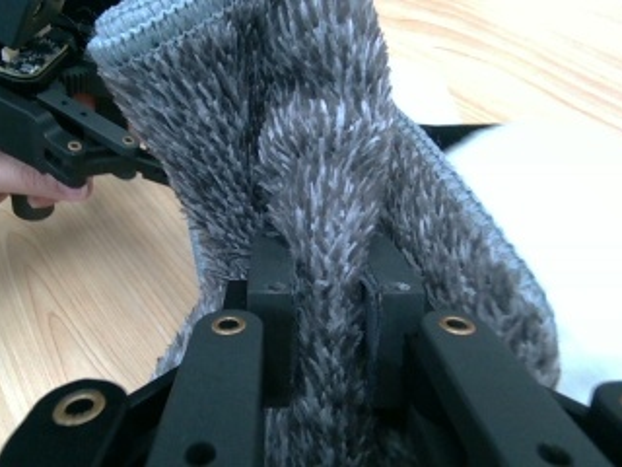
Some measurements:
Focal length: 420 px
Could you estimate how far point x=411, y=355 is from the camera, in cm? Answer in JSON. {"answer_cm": 7.6}
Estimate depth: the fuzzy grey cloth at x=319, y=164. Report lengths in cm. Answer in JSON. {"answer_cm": 8.5}
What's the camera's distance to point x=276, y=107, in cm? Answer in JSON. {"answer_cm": 8.8}
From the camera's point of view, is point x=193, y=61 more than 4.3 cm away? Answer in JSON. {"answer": true}
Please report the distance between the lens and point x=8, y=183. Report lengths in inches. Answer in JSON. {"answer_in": 7.6}
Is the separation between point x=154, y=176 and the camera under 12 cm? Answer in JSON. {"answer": false}
